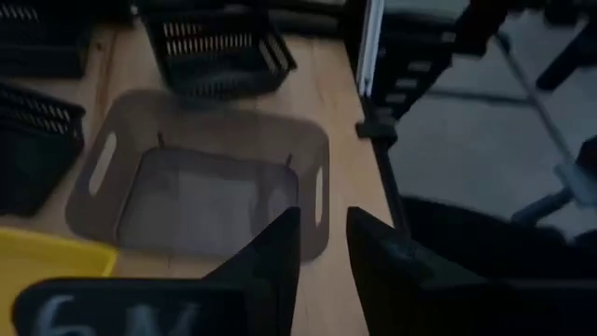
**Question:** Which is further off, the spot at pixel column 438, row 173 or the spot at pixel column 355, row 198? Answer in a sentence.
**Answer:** That would be the spot at pixel column 438, row 173.

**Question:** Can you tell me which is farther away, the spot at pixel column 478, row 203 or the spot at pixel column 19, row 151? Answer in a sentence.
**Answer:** It would be the spot at pixel column 478, row 203.

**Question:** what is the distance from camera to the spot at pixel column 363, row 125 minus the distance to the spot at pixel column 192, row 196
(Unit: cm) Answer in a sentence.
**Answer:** It's 10.1 cm deeper.

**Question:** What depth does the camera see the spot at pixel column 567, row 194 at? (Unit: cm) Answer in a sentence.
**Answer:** Its depth is about 87.6 cm.

